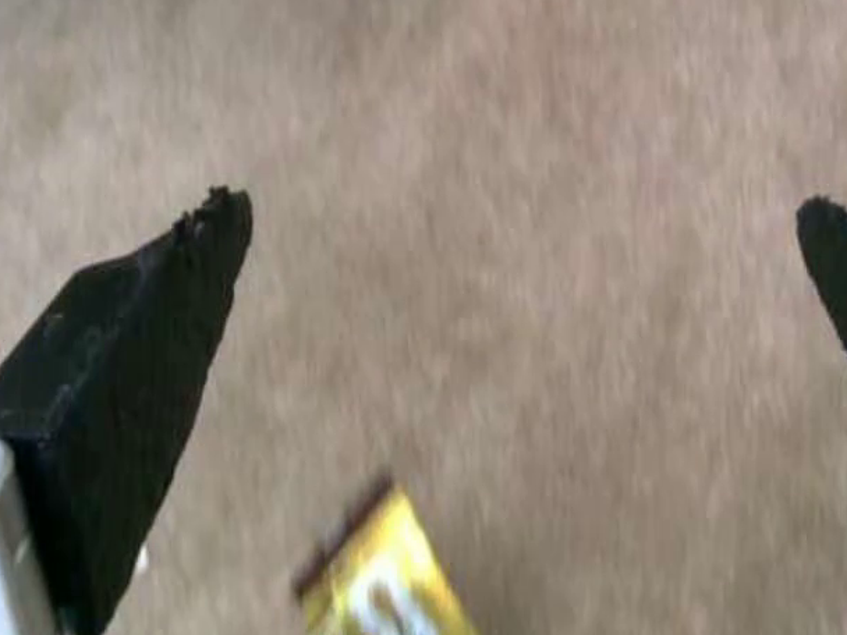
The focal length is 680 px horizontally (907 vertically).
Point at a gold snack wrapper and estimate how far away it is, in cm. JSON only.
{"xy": [376, 595], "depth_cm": 21.4}
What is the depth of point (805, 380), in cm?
27.8
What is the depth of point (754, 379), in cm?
28.0
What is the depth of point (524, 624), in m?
0.249
